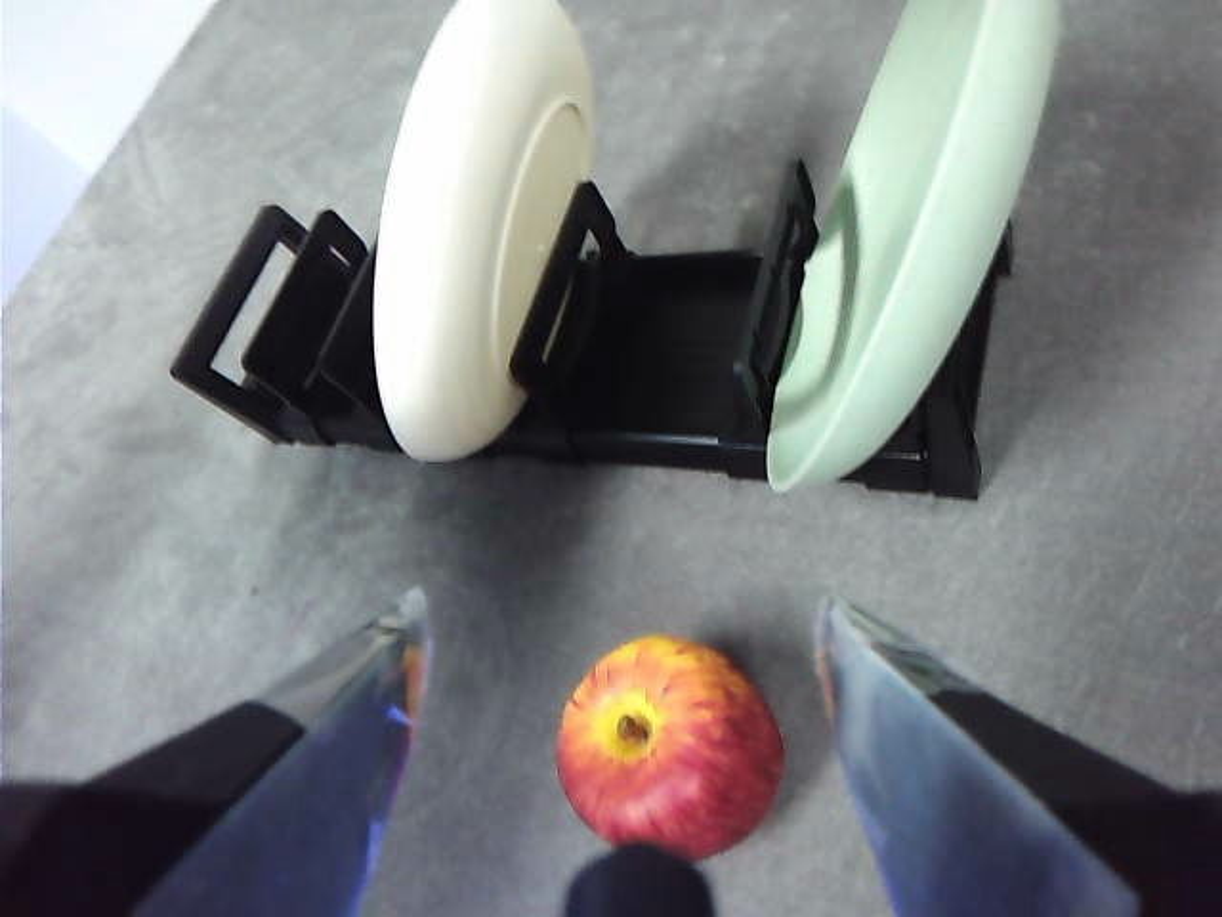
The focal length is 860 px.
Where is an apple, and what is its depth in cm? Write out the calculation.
Location: (669, 742)
Endpoints: (559, 723), (782, 767)
Size in the image = √((782 − 559)² + (767 − 723)²) = 227 px
Physical size ≈ 7.6 cm
Depth = focal length × physical size ÷ size in the image = 860 × 7.6 ÷ 227 = 28.8 cm
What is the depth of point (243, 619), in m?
0.47
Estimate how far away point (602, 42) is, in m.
0.58
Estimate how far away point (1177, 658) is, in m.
0.28
